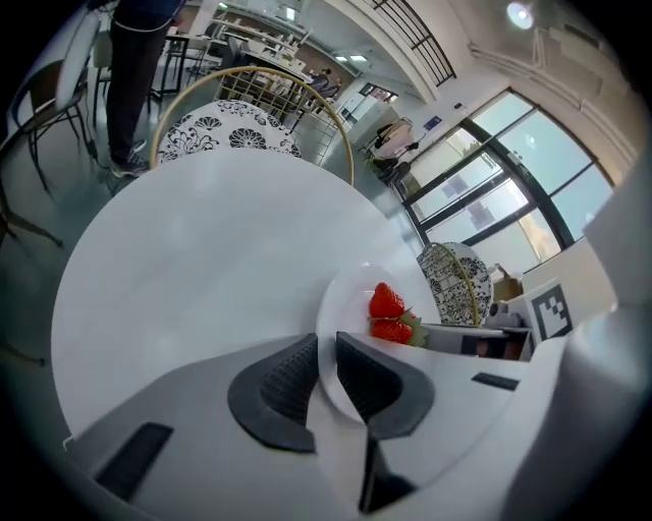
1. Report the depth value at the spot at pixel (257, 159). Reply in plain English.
The range from the camera to the spot at pixel (257, 159) is 157 millimeters.
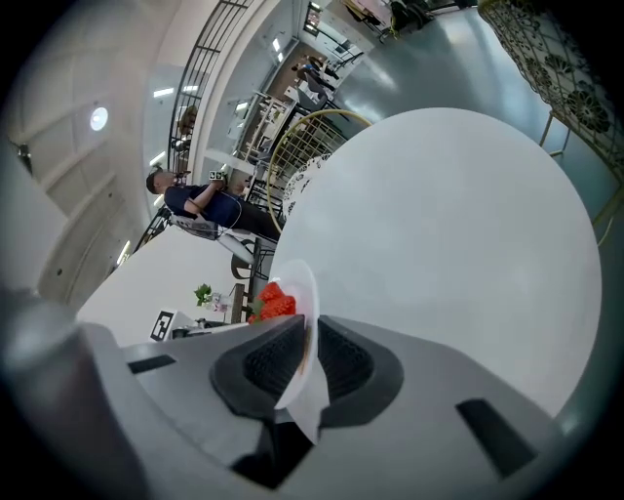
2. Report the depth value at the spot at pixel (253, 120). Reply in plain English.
The range from the camera to the spot at pixel (253, 120) is 3126 millimeters.
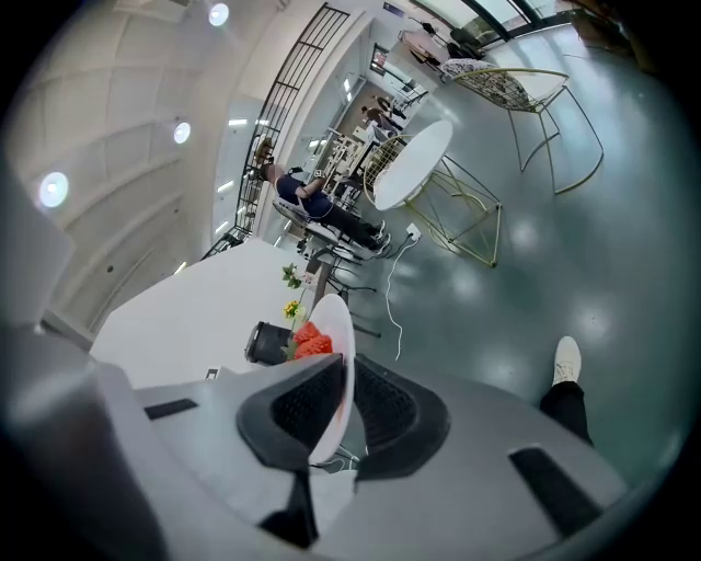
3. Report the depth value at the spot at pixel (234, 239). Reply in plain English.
The range from the camera to the spot at pixel (234, 239) is 5311 millimeters.
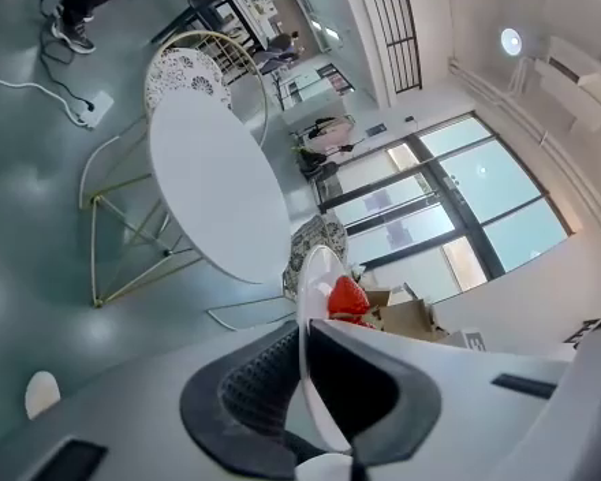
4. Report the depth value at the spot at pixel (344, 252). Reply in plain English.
The range from the camera to the spot at pixel (344, 252) is 786 millimeters.
